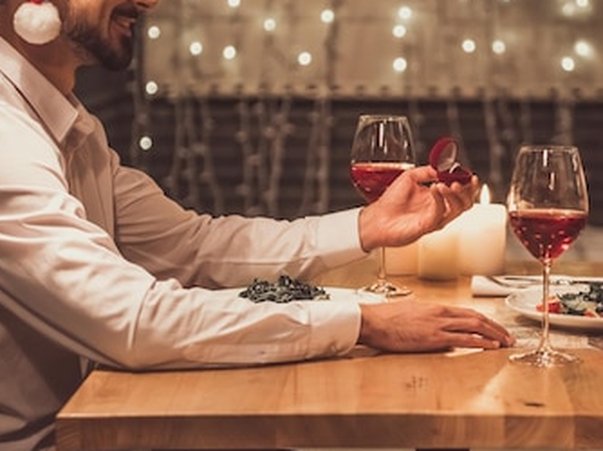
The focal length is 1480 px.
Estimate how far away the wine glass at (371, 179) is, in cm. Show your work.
Endpoints: (385, 115), (376, 295)
True span ≈ 29.8 cm
Apparent span = √((385 − 376)² + (295 − 115)²) = 180 px
Depth = focal length × true span ÷ apparent span = 1480 × 29.8 ÷ 180 = 245.0 cm
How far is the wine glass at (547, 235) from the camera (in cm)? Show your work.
Endpoints: (547, 145), (547, 367)
True span ≈ 28.7 cm
Apparent span = 367 − 145 = 222 px
Depth = focal length × true span ÷ apparent span = 1480 × 28.7 ÷ 222 = 191.3 cm
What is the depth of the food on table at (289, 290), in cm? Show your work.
Endpoints: (239, 294), (329, 294)
True span ≈ 13.1 cm
Apparent span = 329 − 239 = 90 px
Depth = focal length × true span ÷ apparent span = 1480 × 13.1 ÷ 90 = 215.4 cm
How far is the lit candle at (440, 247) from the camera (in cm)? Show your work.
Endpoints: (451, 222), (450, 280)
True span ≈ 10.0 cm
Apparent span = √((451 − 450)² + (280 − 222)²) = 58 px
Depth = focal length × true span ÷ apparent span = 1480 × 10.0 ÷ 58 = 255.2 cm
